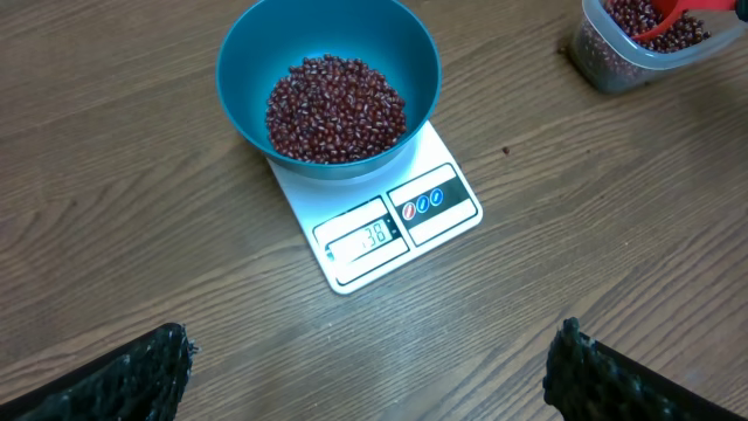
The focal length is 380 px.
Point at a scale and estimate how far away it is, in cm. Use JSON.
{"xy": [380, 216], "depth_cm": 33.2}
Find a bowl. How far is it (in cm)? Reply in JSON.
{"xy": [284, 30], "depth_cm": 32.6}
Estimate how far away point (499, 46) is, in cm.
43.1
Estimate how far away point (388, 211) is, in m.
0.335
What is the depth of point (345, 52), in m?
0.355
